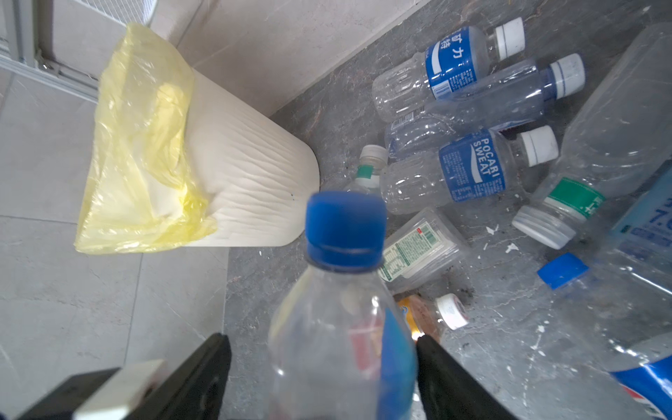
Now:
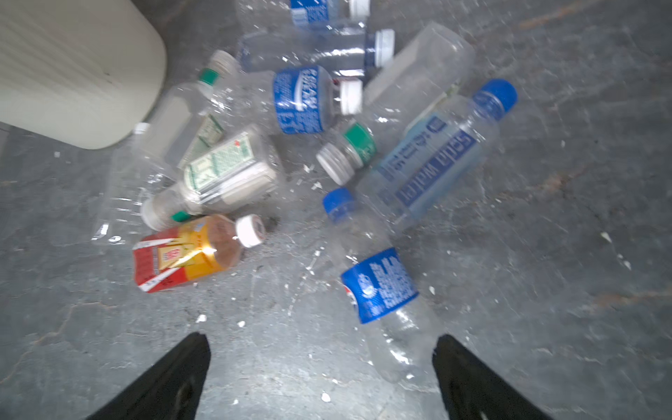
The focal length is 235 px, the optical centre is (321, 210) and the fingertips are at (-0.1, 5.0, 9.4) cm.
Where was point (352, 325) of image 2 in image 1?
out of view
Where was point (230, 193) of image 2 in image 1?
[420, 275]
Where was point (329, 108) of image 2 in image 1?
[513, 168]
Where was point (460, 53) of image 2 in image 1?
out of view
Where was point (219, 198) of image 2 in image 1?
[412, 283]
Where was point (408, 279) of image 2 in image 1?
out of view
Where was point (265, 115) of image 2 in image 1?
[437, 194]
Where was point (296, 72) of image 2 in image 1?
[466, 147]
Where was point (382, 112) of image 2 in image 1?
[603, 159]
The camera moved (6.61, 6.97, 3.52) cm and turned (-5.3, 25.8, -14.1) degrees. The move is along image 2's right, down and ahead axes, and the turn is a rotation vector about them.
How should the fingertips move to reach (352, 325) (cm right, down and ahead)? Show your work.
Match in image 1: out of view, so can't triangulate
Depth by eye ~ 23.7 cm
Right of the camera ~ 3.2 cm
Down from the camera ~ 10.9 cm
From the fingertips = (right, down, depth) - fingertips = (3.2, 10.9, 23.7) - (-0.1, 5.0, 9.4) = (3.3, 5.9, 14.3) cm
Between the fingers? no
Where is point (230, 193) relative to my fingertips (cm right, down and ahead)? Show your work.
Match in image 1: (420, 275)
Lens distortion: small
With the camera's turn undone = (420, 275) rotated by (5.3, -25.8, 14.1) degrees = (295, 256)
Parallax in x = 295 - 230 = 65 px
Pixels from centre = 295 - 321 = -26 px
Depth = (focal length * move right - pixels from centre * move ahead) / parallax = (235 * 6.61 - (-26) * 3.52) / 65 = (1553.35 - (-91.52)) / 65 = 1644.87 / 65 = 25.3 cm
Right of the camera ~ -9.7 cm
Down from the camera ~ -1.6 cm
From the fingertips = (right, down, depth) - fingertips = (-9.7, -1.6, 25.3) - (-0.1, 5.0, 9.4) = (-9.6, -6.6, 15.9) cm
Between the fingers? no
